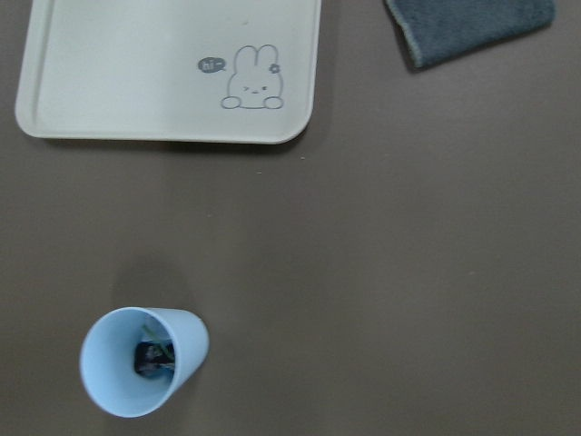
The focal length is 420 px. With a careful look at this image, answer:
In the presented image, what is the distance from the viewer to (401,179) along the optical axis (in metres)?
0.363

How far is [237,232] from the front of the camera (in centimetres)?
38.5

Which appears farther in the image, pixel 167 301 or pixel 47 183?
pixel 47 183

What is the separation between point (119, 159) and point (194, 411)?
0.812 ft

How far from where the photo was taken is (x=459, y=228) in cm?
35.0

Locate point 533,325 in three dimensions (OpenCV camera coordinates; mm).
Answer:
(191, 86, 332)

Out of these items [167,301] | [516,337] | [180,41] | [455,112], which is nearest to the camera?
[516,337]

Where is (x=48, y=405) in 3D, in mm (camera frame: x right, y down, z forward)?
(-232, 180, 399)

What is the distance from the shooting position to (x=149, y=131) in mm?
410

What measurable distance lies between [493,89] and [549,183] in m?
0.092

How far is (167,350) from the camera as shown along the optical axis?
0.357m

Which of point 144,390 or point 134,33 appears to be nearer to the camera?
point 144,390

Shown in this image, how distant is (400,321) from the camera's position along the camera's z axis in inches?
13.79

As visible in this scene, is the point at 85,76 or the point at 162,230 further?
the point at 85,76

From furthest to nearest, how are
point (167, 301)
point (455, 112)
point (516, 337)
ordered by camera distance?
1. point (167, 301)
2. point (455, 112)
3. point (516, 337)

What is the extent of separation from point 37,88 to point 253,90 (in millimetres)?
235

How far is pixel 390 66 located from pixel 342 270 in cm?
18.7

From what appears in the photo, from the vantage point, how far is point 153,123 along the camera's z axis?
0.411 metres

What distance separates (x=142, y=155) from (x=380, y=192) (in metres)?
0.232

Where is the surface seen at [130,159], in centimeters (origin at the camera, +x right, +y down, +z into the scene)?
(-15.8, -5.6, 41.3)

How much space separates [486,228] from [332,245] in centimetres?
12.7

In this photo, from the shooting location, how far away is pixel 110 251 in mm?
405

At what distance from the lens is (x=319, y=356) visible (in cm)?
35.9
